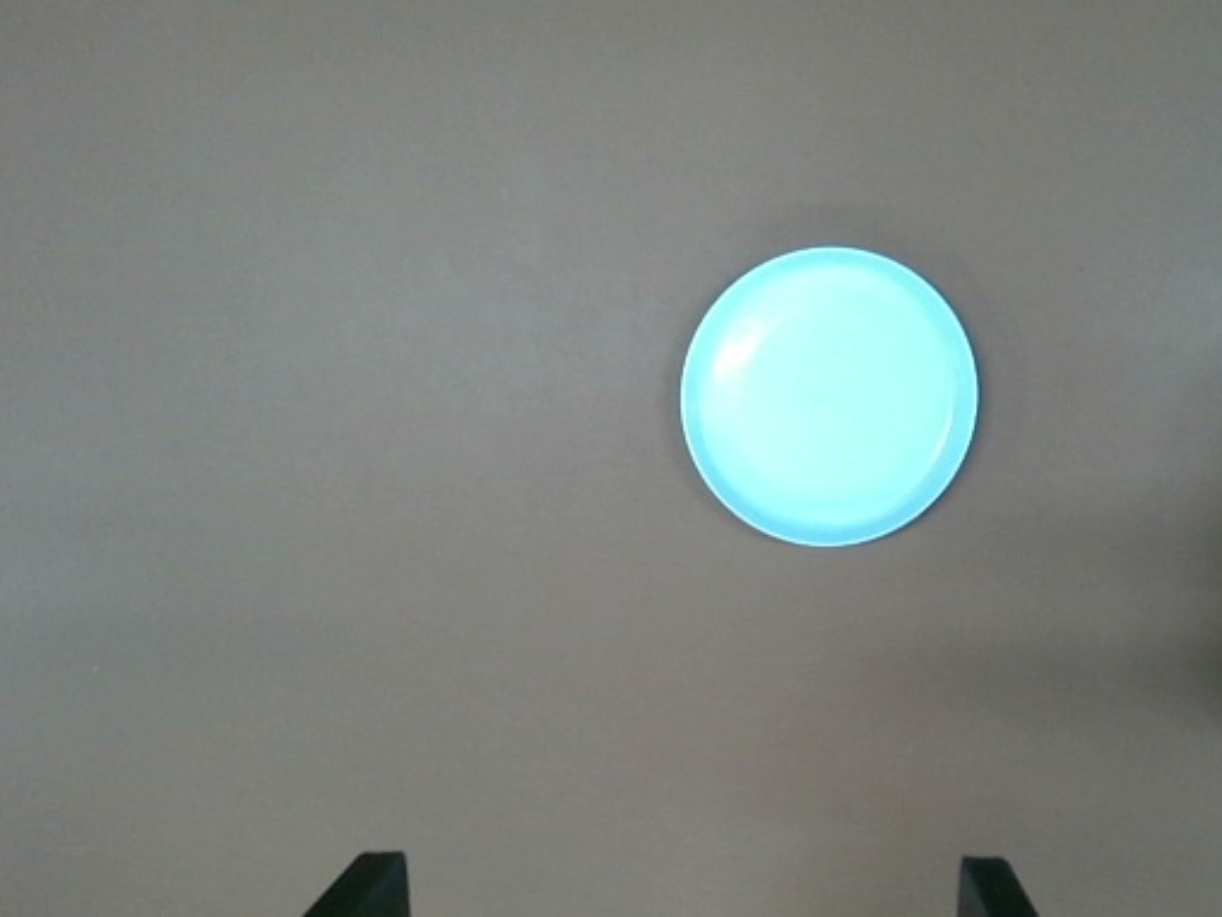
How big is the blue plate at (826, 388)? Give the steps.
Physical span ≈ 18.5 cm
Edges: (829, 249), (829, 545)
Span in the image = 545 − 249 = 296 px
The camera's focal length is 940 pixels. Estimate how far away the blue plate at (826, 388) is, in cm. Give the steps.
Distance from the camera = focal length × physical span / span in the image = 940 × 18.5 / 296 = 58.8 cm
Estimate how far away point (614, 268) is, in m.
0.60
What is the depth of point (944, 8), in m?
0.56
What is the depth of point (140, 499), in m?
0.66
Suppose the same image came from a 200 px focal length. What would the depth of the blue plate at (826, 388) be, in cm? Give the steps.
Distance from the camera = focal length × physical span / span in the image = 200 × 18.5 / 296 = 12.5 cm
